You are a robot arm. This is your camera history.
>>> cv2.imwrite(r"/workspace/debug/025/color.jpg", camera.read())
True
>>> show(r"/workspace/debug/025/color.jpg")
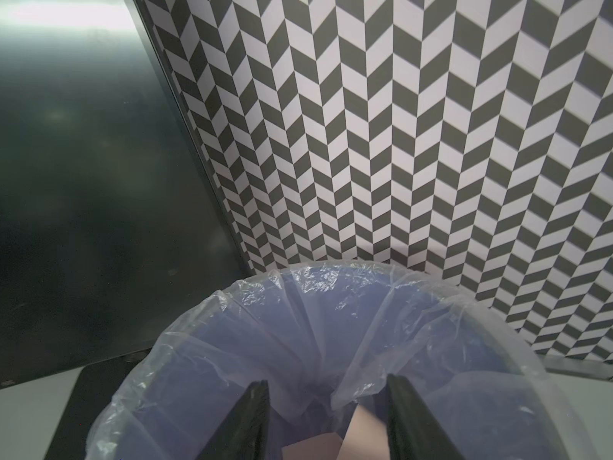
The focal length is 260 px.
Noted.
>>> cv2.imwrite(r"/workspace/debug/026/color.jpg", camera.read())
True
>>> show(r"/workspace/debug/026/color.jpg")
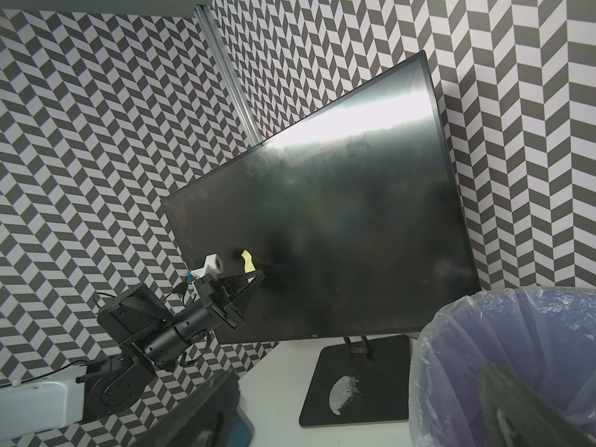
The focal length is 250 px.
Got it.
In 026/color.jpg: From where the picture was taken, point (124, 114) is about 26.6in away.
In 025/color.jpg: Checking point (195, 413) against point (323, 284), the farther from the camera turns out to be point (323, 284).
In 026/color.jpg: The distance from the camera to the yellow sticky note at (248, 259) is 20.0in.
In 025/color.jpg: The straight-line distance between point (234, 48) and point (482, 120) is 10.5in.
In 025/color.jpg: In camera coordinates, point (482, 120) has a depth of 10.3in.
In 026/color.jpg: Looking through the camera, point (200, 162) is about 30.2in away.
